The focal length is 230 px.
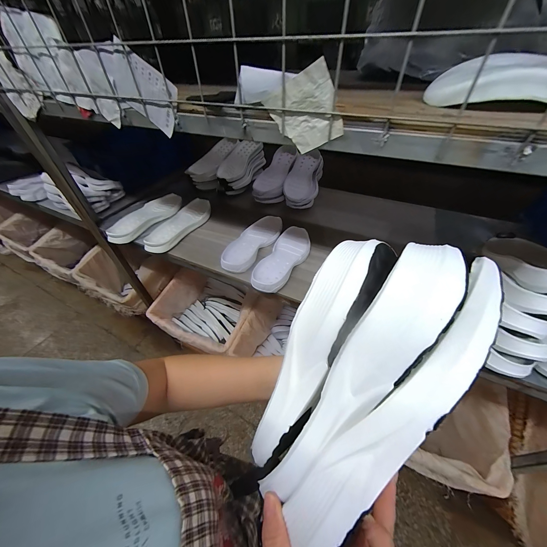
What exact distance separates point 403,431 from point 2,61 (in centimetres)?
90.4

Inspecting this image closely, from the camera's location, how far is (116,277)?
148.0 cm

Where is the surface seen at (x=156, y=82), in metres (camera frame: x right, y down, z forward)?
(-0.184, -0.302, 0.365)

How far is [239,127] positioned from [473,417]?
3.615ft

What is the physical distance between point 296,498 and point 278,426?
0.049 metres

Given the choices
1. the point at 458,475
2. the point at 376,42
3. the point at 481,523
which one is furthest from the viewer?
the point at 481,523

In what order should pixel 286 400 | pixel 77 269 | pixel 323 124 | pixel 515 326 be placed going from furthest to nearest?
pixel 77 269 → pixel 515 326 → pixel 323 124 → pixel 286 400

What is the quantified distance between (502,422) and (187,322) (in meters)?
1.329

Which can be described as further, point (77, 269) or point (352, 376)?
point (77, 269)

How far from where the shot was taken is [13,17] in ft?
1.331

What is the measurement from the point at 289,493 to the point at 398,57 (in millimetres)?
791

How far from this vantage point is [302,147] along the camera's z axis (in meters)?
0.330

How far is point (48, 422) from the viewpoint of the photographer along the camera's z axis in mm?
166

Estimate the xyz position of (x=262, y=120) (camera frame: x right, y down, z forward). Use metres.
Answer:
(-0.016, -0.221, 0.335)

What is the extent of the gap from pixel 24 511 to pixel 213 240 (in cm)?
69.3

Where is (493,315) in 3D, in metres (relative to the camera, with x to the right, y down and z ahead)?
(0.137, 0.026, 0.143)

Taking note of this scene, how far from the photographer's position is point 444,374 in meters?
0.141

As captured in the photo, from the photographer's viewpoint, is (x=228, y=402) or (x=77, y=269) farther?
(x=77, y=269)

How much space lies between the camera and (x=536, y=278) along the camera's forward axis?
376mm

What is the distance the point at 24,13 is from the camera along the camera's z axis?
38.7 centimetres

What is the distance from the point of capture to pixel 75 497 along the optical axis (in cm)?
15.3

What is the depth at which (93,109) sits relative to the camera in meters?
0.459

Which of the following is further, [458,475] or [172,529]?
[458,475]
